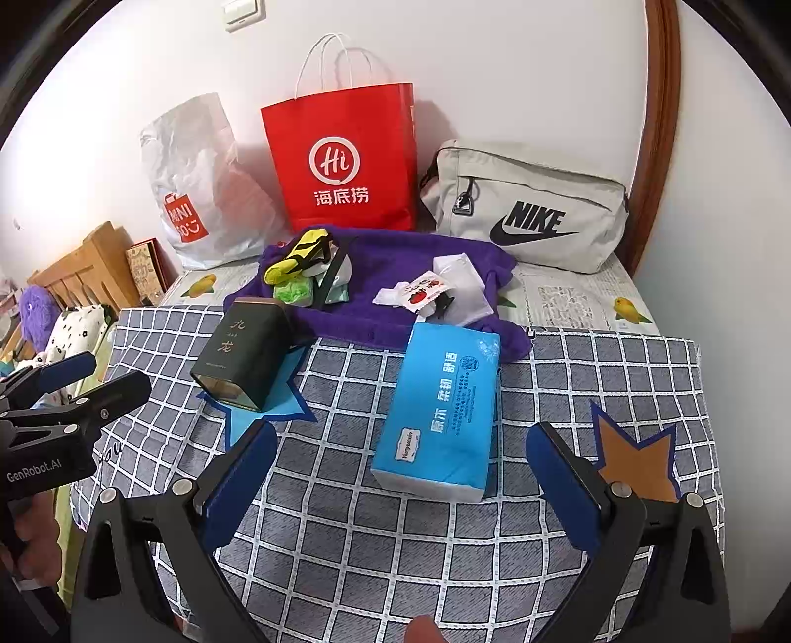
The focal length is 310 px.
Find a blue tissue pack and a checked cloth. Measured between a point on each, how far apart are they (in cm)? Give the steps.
Blue tissue pack: at (437, 411), depth ≈ 23.5 cm
Checked cloth: at (346, 544), depth ≈ 21.4 cm
Difference in the image plane ≈ 14.2 cm
Depth difference = 23.5 - 21.4 = 2.1 cm
Total distance = sqrt(difference in the image plane^2 + depth difference^2) = sqrt(14.2^2 + 2.1^2) = 14.4 cm
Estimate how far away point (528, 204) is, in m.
0.401
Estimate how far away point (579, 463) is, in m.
0.075
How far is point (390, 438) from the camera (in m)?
0.225
